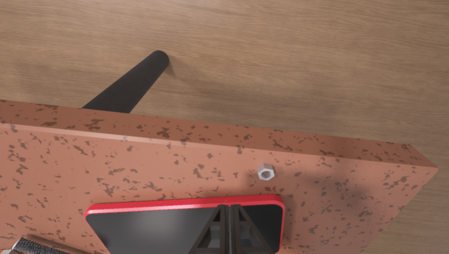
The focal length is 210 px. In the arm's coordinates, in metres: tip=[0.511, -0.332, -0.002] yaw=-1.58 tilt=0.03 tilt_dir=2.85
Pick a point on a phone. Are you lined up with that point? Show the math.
Phone: pixel (178, 223)
Going straight down, the gripper lands at: (228, 157)
Gap right in the image ≈ -0.038 m
Gap up in the image ≈ -0.056 m
Image right, in the arm's axes = (cos(yaw), sin(yaw)) = (cos(-1.58), sin(-1.58)) = (-0.009, -1.000)
Image up, in the arm's axes = (-sin(yaw), cos(yaw)) = (1.000, -0.009)
Move = gap right × image right + gap up × image up = -0.038 × (-0.009, -1.000) + (-0.056) × (1.000, -0.009) = (-0.056, 0.039) m
New position = tip + move = (0.511, -0.332) + (-0.056, 0.039) = (0.455, -0.293) m
Length of the move = √((-0.056)² + 0.039²) = 0.068 m
Lined up (within 0.02 m)? 0.068 ≥ 0.02, so no
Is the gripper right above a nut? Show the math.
Nut: pixel (266, 174)
Going straight down, the gripper lands at: (228, 157)
Gap right in the image ≈ 0.024 m
Gap up in the image ≈ -0.014 m
Image right, in the arm's axes = (cos(yaw), sin(yaw)) = (cos(-1.58), sin(-1.58)) = (-0.009, -1.000)
Image up, in the arm's axes = (-sin(yaw), cos(yaw)) = (1.000, -0.009)
Move = gap right × image right + gap up × image up = 0.024 × (-0.009, -1.000) + (-0.014) × (1.000, -0.009) = (-0.014, -0.024) m
New position = tip + move = (0.511, -0.332) + (-0.014, -0.024) = (0.497, -0.356) m
Length of the move = √((-0.014)² + (-0.024)²) = 0.028 m
Lined up (within 0.02 m)? 0.028 ≥ 0.02, so no
